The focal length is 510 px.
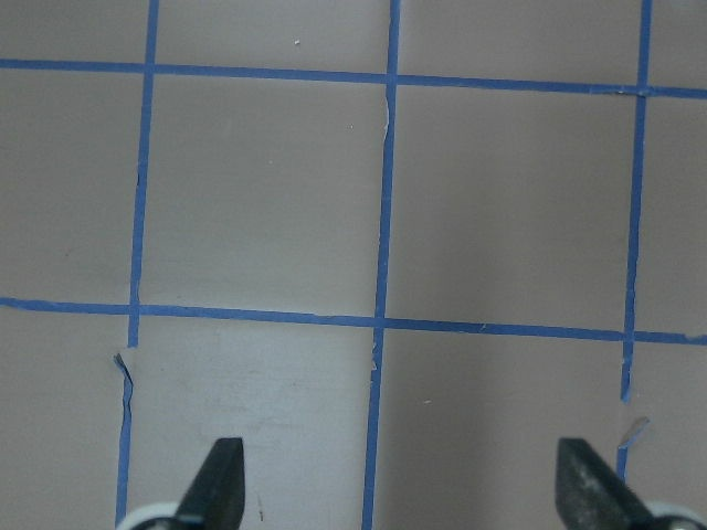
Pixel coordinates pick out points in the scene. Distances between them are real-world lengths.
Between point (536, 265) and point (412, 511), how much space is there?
0.269 metres

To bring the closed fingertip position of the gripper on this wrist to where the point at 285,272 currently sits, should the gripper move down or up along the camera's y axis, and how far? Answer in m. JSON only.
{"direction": "up", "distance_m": 0.051}

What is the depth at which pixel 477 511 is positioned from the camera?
1.634 ft

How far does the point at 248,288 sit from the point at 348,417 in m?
0.161

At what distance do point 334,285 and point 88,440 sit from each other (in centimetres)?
28.8

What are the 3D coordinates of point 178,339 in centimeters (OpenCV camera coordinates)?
(-17.8, 7.5, 50.5)

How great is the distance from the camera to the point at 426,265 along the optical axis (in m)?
0.501

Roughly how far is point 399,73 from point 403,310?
23.4cm

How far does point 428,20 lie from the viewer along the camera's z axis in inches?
19.82

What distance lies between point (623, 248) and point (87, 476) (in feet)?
1.882

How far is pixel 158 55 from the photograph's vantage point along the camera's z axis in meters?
0.509

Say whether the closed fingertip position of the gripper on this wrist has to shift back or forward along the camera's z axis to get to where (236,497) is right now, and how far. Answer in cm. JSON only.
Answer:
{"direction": "back", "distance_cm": 2.4}

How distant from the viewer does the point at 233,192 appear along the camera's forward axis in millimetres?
506

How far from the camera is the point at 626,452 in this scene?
49.6 cm

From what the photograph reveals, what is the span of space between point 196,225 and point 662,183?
0.459 m

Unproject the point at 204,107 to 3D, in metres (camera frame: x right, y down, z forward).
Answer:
(-0.152, -0.156, 0.507)

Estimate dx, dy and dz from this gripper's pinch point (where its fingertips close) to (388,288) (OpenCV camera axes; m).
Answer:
(0.017, -0.034, 0.341)

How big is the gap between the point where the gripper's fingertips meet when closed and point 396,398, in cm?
34.9

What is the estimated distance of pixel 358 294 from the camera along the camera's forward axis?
1.648 ft

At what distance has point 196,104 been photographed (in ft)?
1.665

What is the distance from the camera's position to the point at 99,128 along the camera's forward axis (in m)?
0.509

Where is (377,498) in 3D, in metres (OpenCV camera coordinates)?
(0.018, 0.230, 0.500)
